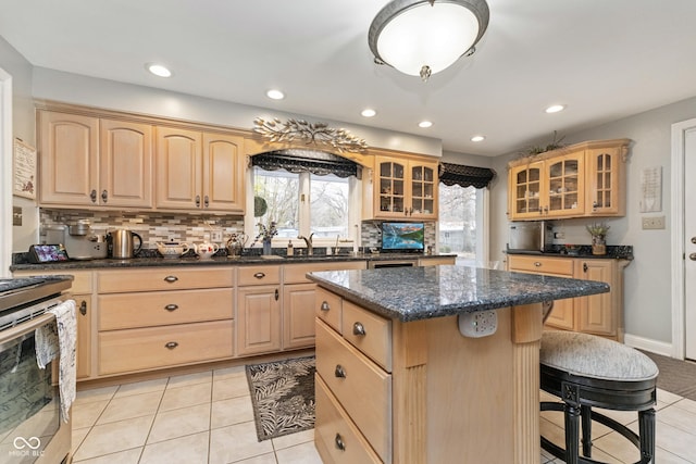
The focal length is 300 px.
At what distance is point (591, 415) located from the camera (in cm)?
146

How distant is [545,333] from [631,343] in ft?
8.58

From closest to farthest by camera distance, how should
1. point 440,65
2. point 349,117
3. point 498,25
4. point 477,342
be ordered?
point 477,342
point 440,65
point 498,25
point 349,117

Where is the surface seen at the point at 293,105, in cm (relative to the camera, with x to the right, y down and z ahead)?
(-55, -126, 300)

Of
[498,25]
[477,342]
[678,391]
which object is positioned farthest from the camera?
[678,391]

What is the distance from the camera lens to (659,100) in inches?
111

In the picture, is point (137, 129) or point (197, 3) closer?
point (197, 3)

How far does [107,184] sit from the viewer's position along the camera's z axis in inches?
97.0

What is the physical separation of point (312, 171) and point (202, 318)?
1861 mm

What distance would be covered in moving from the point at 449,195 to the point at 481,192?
1.95ft

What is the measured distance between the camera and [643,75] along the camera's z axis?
93.6 inches

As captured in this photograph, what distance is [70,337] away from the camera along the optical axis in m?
1.30

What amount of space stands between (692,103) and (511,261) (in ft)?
7.27

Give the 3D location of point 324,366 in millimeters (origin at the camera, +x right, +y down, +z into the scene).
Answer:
(-113, 652, 1451)

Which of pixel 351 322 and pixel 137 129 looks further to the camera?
pixel 137 129

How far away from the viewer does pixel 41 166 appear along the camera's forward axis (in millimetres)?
2283

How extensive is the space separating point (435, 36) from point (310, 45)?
1019mm

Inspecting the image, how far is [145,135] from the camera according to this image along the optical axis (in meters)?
2.59

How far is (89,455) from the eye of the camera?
5.05ft

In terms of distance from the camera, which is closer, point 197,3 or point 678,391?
point 197,3

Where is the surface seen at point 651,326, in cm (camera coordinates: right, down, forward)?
(301, 94, 297)

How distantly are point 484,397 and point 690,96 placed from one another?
3.59 meters

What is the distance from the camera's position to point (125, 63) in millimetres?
2256
